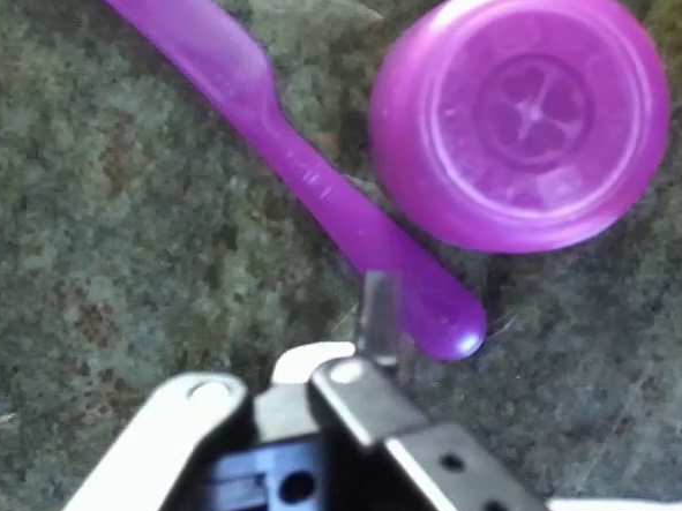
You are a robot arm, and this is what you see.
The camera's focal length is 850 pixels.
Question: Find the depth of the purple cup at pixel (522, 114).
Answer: 170 millimeters.

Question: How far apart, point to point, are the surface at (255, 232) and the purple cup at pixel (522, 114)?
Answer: 113 millimeters.

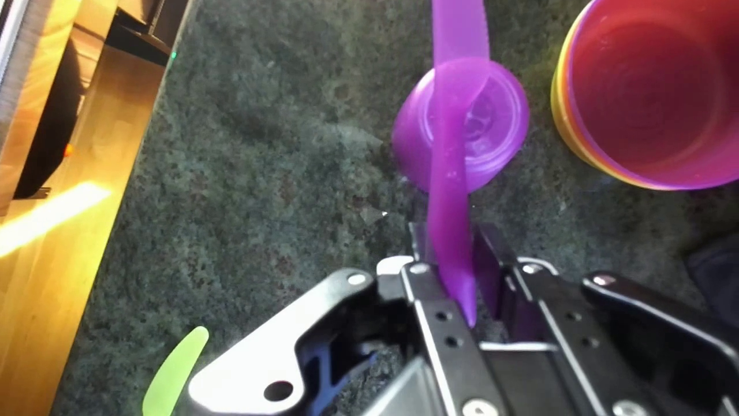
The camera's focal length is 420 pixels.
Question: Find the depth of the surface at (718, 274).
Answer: 269 millimeters.

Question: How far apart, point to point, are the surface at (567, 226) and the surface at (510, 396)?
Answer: 222 millimeters.

